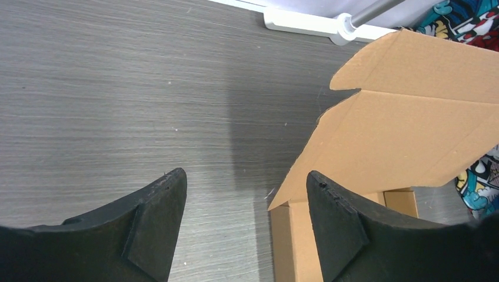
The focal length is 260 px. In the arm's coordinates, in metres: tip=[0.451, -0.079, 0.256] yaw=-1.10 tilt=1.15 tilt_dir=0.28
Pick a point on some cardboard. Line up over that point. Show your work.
Cardboard: pixel (397, 139)
Going straight down, the gripper lands at: (184, 191)
Gap right in the picture ≈ 0.230 m
Gap up in the picture ≈ 0.060 m
Picture right, in the arm's axes = (cos(yaw), sin(yaw)) = (cos(-1.10), sin(-1.10)) = (0.454, -0.891)
Picture up, in the arm's axes = (-sin(yaw), cos(yaw)) = (0.891, 0.454)
Move = gap right × picture right + gap up × picture up = 0.230 × (0.454, -0.891) + 0.060 × (0.891, 0.454) = (0.158, -0.178) m
New position = tip + move = (0.451, -0.079) + (0.158, -0.178) = (0.609, -0.257) m
Length of the move = √(0.158² + (-0.178)²) = 0.238 m
Lined up to begin with (within 0.02 m)? 0.238 ≥ 0.02, so no
